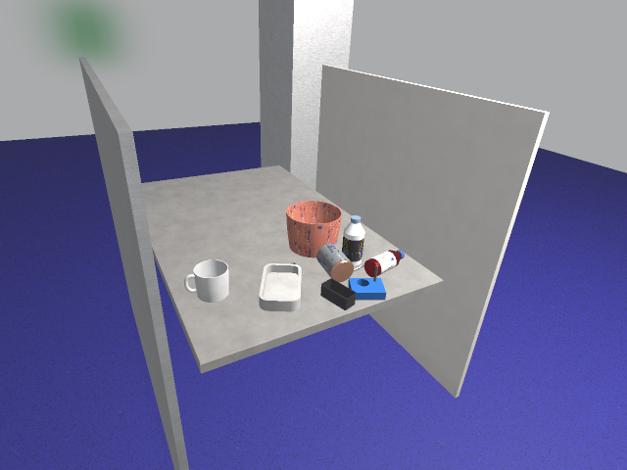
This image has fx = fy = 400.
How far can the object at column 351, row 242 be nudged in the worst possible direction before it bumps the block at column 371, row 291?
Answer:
100 mm
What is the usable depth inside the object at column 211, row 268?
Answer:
77 mm
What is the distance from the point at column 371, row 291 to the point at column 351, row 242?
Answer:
180 mm
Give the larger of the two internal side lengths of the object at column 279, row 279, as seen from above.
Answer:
159 mm
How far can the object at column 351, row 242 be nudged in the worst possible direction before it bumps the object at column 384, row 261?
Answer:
38 mm
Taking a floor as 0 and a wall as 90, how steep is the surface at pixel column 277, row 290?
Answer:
0 deg
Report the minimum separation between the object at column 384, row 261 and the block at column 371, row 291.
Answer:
21 mm
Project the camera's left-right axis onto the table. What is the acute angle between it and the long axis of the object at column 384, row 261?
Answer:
41 deg
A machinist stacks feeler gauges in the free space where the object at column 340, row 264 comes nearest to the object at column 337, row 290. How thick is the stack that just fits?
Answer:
20 mm
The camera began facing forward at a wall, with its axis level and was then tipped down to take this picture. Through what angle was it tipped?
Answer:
28 deg
